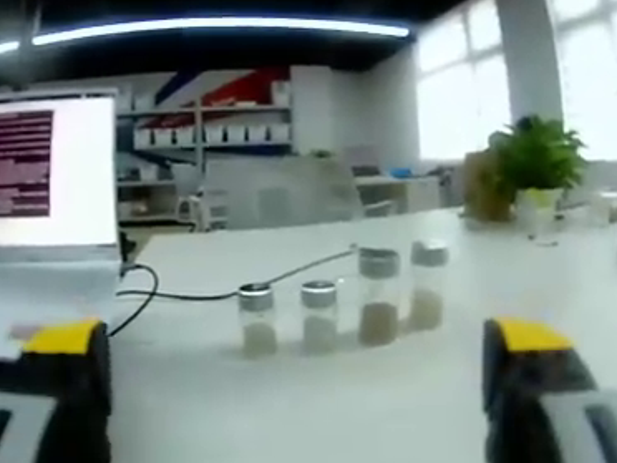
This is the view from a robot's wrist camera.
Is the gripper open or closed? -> The gripper is open, with its two fingers wide apart.
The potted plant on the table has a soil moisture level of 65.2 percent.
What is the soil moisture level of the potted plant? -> 65.2 percent
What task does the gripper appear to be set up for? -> It seems to be getting ready to pick up or move one of the small jars on the table.
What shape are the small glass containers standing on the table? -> They are cylindrical.
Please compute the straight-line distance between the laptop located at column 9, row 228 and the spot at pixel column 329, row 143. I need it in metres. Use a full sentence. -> A straight line from the laptop located at column 9, row 228 to the spot at pixel column 329, row 143 would be 5.11 m long.
